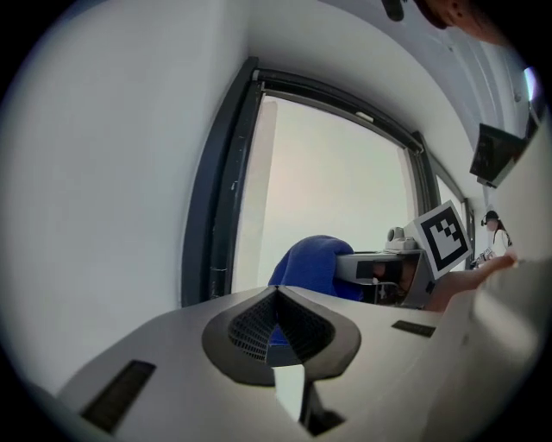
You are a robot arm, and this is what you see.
<question>In this picture, how far from the camera is the spot at pixel (x=373, y=231) in inches? Digits only.</question>
<answer>15.8</answer>
<question>Tell me the distance from the viewpoint to the spot at pixel (x=158, y=209). [inches] Digits only.</question>
<answer>5.0</answer>
<question>Which of the spot at pixel (x=180, y=278) and the spot at pixel (x=281, y=169) is at the greater distance from the camera?</question>
<answer>spot at pixel (x=281, y=169)</answer>
<question>Estimate the distance between the camera and the spot at pixel (x=240, y=248). [inches] Digits only.</question>
<answer>12.8</answer>
<question>depth of the spot at pixel (x=196, y=136)
[inches] Digits only.</question>
<answer>7.1</answer>
<question>I want to know how far the spot at pixel (x=233, y=197) is from the camera. [inches] Digits only.</question>
<answer>9.8</answer>
